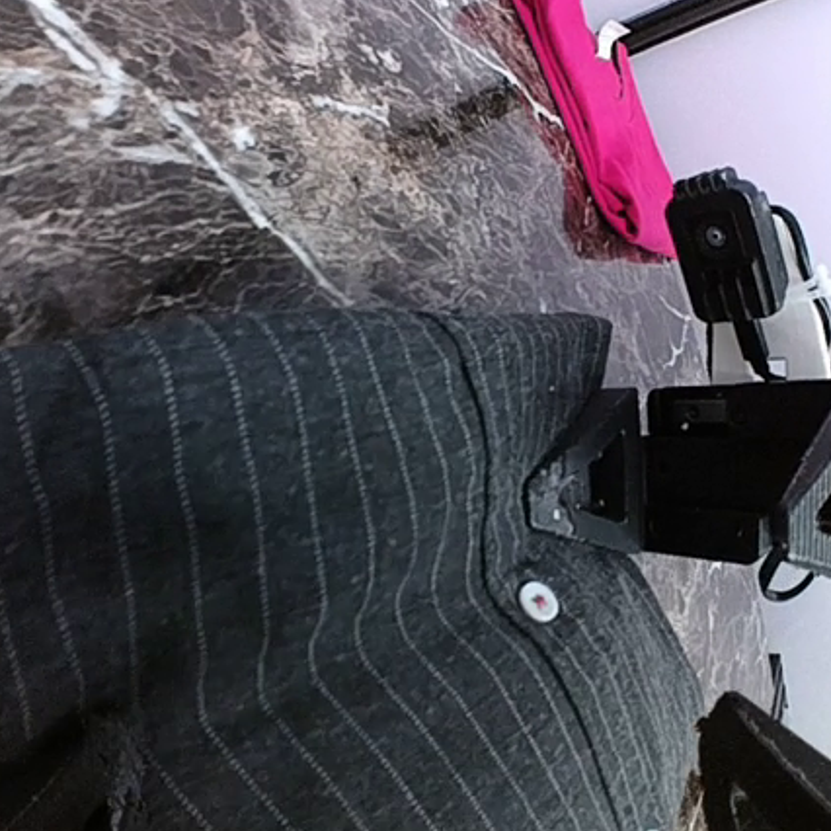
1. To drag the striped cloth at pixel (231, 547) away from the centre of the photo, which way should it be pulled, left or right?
left
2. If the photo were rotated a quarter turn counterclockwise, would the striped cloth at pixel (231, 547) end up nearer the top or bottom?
bottom
